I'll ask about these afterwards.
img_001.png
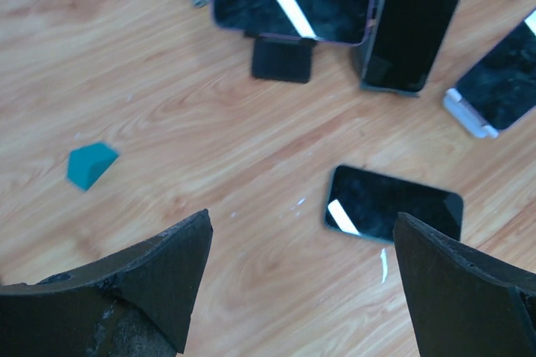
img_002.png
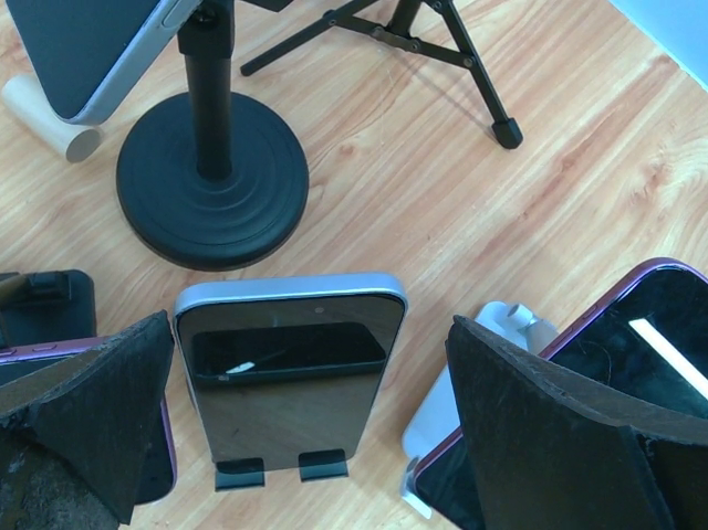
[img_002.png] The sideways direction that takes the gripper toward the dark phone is right.
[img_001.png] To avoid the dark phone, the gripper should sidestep left.
